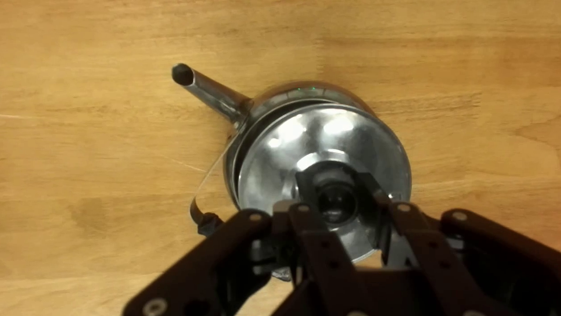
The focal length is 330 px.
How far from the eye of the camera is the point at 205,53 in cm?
24.7

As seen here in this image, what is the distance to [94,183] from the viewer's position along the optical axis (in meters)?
0.270

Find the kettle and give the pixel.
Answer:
(314, 88)

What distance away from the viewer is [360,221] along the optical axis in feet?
0.554

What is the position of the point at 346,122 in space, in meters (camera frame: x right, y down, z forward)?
(0.033, -0.018, 0.164)

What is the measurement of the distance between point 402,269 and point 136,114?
0.228 m

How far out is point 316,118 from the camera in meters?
0.163

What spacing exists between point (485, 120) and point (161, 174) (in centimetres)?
26.8

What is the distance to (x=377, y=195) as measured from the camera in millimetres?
146

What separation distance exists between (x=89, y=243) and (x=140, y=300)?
24.5 centimetres

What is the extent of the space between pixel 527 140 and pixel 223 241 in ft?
0.926

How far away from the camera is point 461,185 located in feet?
0.925

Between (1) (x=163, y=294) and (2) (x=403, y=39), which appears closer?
(1) (x=163, y=294)

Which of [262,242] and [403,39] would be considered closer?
[262,242]

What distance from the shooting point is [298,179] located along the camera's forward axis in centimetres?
15.8

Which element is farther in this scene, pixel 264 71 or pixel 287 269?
pixel 264 71

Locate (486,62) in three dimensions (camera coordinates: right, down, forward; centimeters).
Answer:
(16.0, -7.4, 25.6)

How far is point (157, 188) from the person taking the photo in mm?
273

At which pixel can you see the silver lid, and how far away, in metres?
(278, 161), 0.167 metres
